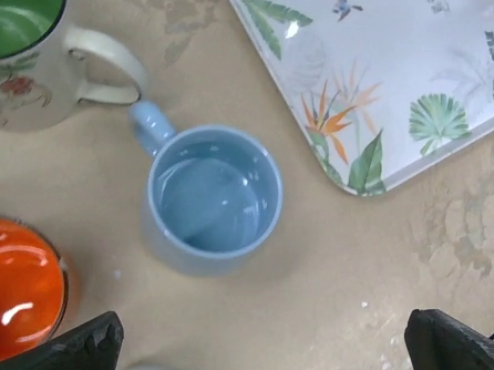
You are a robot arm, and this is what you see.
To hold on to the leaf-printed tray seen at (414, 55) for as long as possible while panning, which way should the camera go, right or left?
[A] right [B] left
A
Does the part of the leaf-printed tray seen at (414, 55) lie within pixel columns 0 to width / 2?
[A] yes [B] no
B
